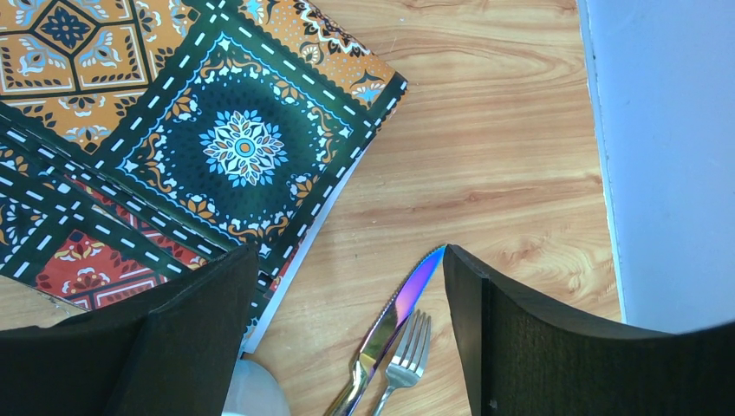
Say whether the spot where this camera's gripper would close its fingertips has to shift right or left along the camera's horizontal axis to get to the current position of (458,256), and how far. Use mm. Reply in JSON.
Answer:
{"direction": "right", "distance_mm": 38}

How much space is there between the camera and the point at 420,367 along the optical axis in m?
0.269

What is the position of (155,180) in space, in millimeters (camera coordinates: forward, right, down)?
(217, -122, -15)

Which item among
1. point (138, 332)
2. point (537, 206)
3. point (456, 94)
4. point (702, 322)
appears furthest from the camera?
point (702, 322)

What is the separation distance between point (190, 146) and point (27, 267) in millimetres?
105

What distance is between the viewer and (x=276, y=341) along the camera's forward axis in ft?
0.844

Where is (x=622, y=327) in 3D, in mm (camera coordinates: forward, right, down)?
(71, 50, 23)

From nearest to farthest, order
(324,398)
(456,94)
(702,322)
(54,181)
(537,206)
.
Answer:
1. (54,181)
2. (324,398)
3. (456,94)
4. (537,206)
5. (702,322)

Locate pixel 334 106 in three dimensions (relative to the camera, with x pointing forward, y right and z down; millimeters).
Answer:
(240, -19, -64)

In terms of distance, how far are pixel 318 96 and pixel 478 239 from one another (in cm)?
17.3

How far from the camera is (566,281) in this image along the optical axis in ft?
1.103

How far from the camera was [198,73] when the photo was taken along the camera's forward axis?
0.226 metres

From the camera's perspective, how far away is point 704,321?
0.349 meters

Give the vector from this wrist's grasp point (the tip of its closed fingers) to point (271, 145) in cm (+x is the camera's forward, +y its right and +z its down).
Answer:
(8.8, -5.3, -5.8)

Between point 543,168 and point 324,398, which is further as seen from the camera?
point 543,168

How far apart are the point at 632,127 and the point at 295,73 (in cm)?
35.2

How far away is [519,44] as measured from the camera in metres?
0.329

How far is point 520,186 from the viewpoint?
0.324 metres

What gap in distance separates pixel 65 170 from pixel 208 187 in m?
0.077

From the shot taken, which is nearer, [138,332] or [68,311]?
[138,332]

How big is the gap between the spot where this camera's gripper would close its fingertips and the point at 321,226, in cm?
12.3

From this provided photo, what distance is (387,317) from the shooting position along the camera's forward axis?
28.1 centimetres

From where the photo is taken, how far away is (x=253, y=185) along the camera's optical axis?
233 millimetres

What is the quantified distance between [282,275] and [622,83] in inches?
15.34

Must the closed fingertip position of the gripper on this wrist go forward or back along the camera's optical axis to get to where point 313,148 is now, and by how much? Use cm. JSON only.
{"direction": "forward", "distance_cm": 9.7}

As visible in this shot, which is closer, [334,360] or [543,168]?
[334,360]

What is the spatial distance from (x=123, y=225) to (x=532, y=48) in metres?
0.350
